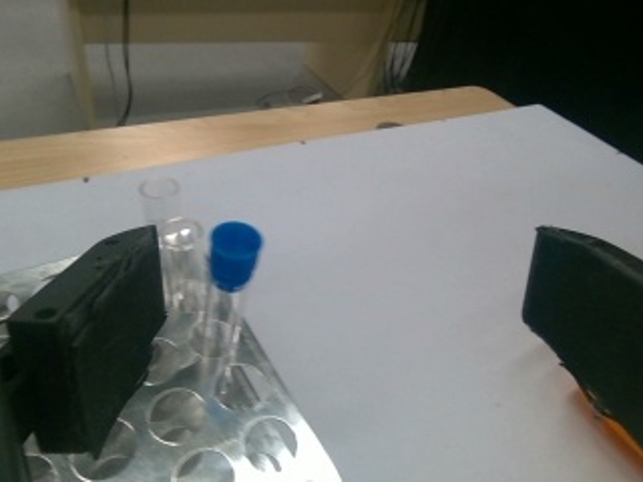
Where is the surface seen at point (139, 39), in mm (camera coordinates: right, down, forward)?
(-583, -647, 1354)

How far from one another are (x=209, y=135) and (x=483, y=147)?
303 millimetres

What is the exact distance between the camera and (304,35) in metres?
1.640

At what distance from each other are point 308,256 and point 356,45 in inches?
71.28

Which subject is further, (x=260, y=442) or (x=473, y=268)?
(x=473, y=268)

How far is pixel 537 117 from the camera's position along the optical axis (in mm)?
595

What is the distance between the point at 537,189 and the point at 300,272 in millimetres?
288

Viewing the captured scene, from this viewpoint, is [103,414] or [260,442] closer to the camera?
[103,414]

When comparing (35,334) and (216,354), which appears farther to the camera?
(216,354)

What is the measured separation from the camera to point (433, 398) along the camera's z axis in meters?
0.254

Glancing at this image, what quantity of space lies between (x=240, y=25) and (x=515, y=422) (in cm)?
155.5

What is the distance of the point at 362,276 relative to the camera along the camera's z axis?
31.4cm

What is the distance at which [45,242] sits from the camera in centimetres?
27.5

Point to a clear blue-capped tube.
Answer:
[228,292]

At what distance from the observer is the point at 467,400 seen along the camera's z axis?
257 mm

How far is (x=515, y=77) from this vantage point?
1349 millimetres

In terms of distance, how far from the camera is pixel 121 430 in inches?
5.41

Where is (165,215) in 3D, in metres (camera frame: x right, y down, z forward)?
(-0.062, -0.010, 0.170)
